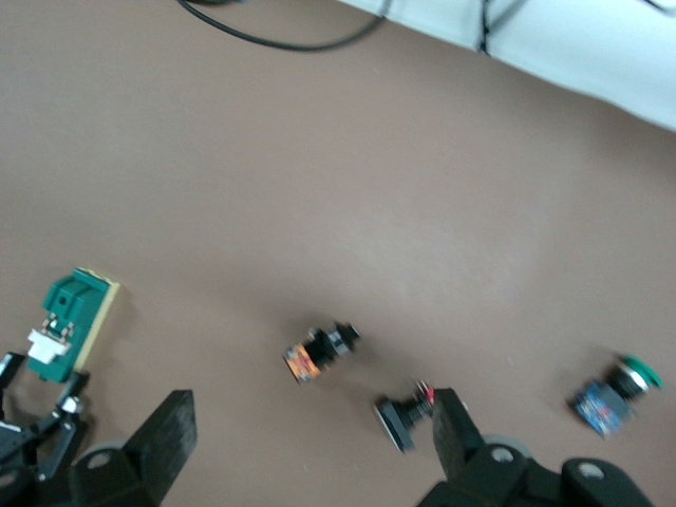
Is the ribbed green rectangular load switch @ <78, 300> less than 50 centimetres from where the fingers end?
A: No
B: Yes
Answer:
B: Yes
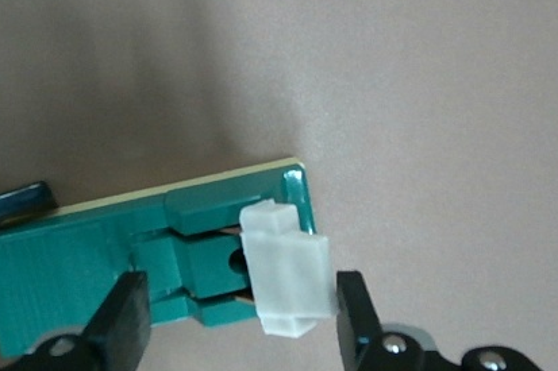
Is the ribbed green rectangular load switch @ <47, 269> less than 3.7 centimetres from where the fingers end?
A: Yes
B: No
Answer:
B: No
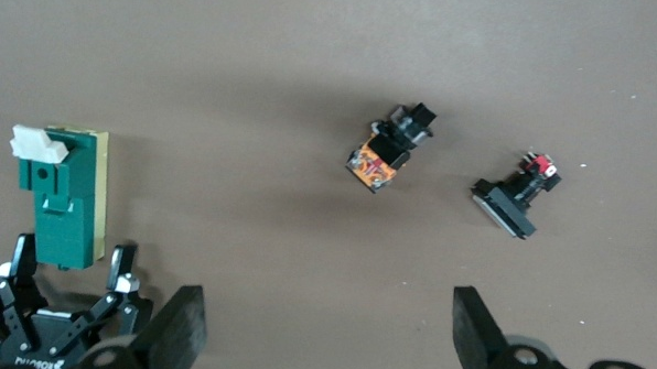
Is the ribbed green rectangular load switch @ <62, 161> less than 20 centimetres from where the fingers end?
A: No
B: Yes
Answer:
A: No
